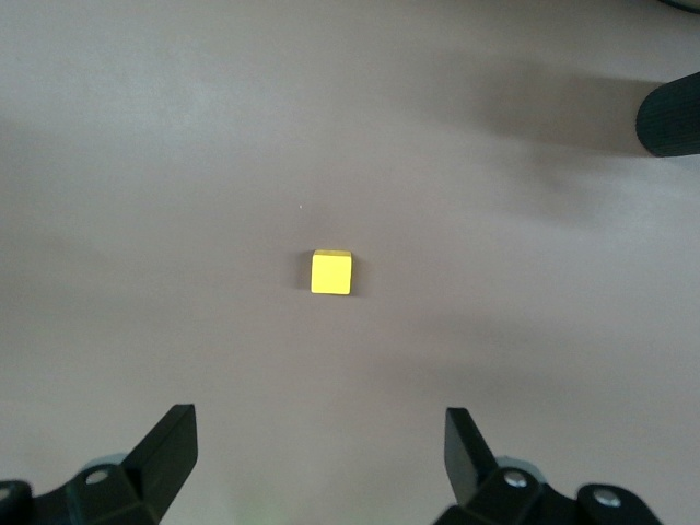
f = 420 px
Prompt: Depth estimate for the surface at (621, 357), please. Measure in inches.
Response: 24.1 in.

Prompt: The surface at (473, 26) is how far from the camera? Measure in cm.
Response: 53.2 cm.

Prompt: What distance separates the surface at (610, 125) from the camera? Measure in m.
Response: 0.555 m.

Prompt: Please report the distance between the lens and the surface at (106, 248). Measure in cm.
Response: 57.4 cm.

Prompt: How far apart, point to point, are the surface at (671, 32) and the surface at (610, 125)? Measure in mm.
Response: 130 mm.

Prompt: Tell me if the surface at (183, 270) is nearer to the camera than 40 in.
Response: Yep.

